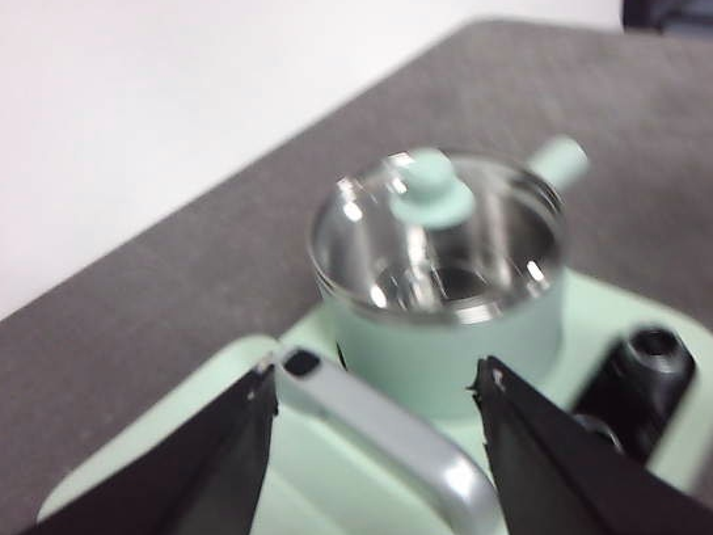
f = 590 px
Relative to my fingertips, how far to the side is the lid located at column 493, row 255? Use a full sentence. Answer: The horizontal offset in the image from the tool tip to the lid located at column 493, row 255 is 8.2 cm to the right.
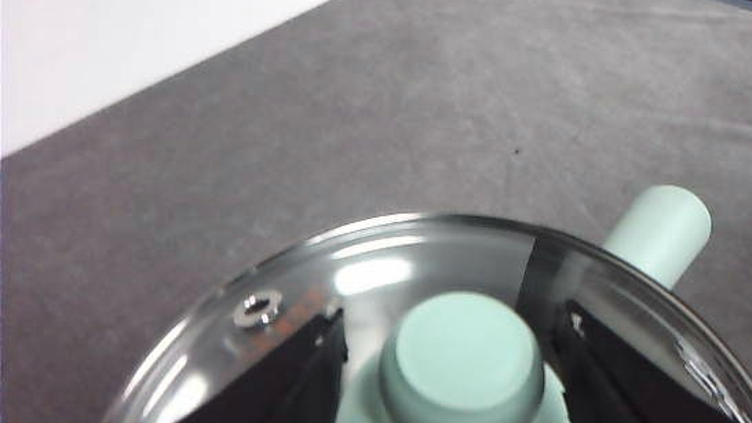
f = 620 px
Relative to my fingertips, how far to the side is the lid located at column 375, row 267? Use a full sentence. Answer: The horizontal offset in the image from the tool tip to the lid located at column 375, row 267 is 2.4 cm to the left.
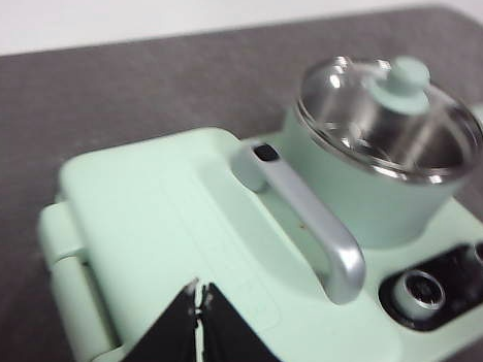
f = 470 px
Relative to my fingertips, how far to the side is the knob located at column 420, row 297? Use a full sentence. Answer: The horizontal offset in the image from the tool tip to the knob located at column 420, row 297 is 16.1 cm to the right.
